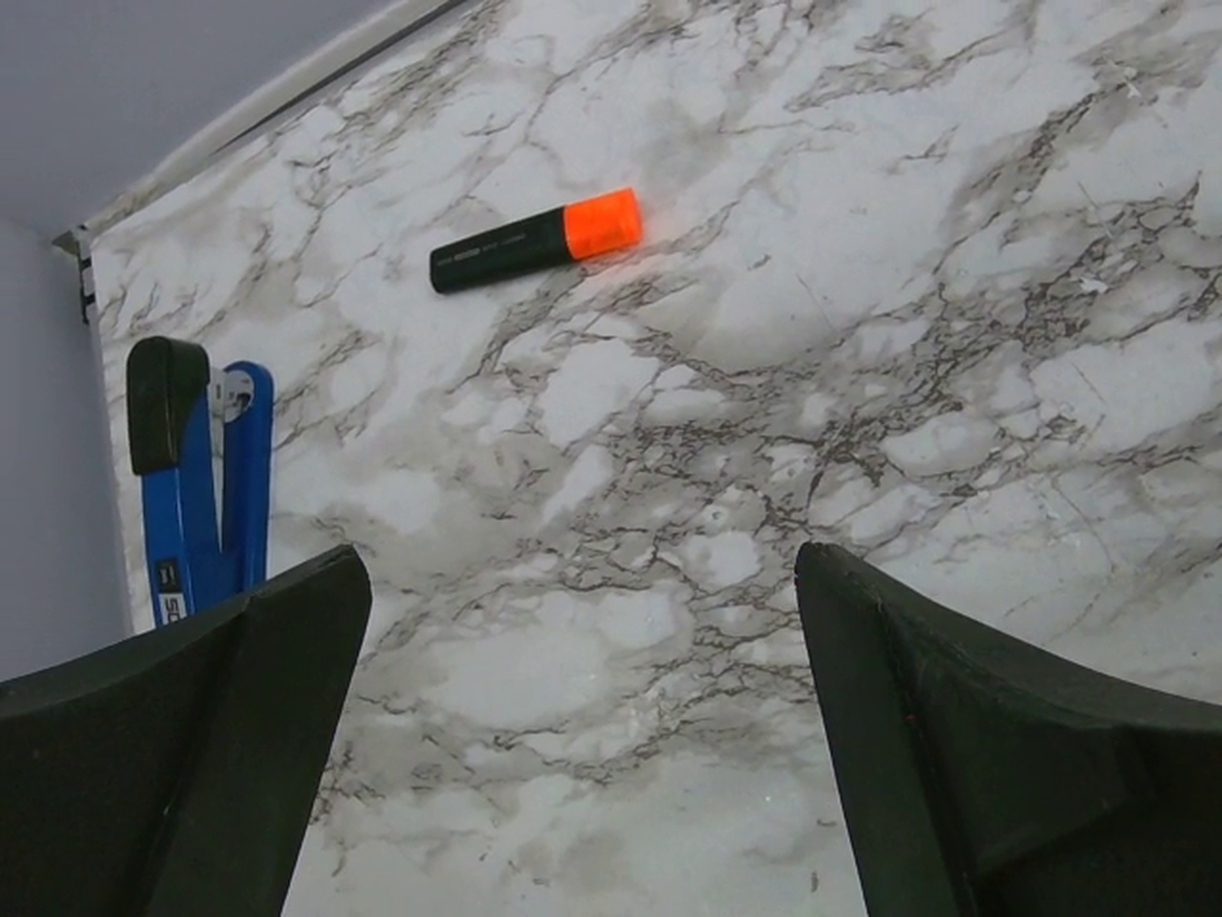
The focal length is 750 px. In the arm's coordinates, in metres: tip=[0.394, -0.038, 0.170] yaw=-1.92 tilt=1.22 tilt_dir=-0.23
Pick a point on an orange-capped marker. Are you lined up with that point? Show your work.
Orange-capped marker: at (535, 237)
Going straight down, the gripper lands at: (717, 638)
Gap right in the image ≈ -0.071 m
Gap up in the image ≈ 0.181 m
Image right, in the arm's axes = (cos(yaw), sin(yaw)) = (cos(-1.92), sin(-1.92)) = (-0.342, -0.940)
Image up, in the arm's axes = (-sin(yaw), cos(yaw)) = (0.940, -0.342)
Move = gap right · image right + gap up · image up = -0.071 · (-0.342, -0.940) + 0.181 · (0.940, -0.342) = (0.194, 0.005) m
Goal = tip + move = (0.394, -0.038) + (0.194, 0.005) = (0.588, -0.033) m
Length of the move = √(0.194² + 0.005²) = 0.194 m
Lined up (within 0.02 m)? 0.194 ≥ 0.02, so no
